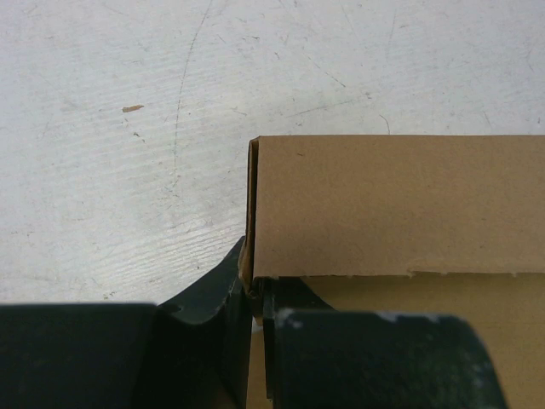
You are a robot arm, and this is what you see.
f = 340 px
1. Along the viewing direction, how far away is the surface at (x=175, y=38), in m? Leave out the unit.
0.211
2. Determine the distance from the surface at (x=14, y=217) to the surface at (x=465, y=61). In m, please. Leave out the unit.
0.294
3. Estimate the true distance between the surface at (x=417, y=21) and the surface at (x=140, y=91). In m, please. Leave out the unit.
0.190
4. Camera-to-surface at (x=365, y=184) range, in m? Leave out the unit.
0.101
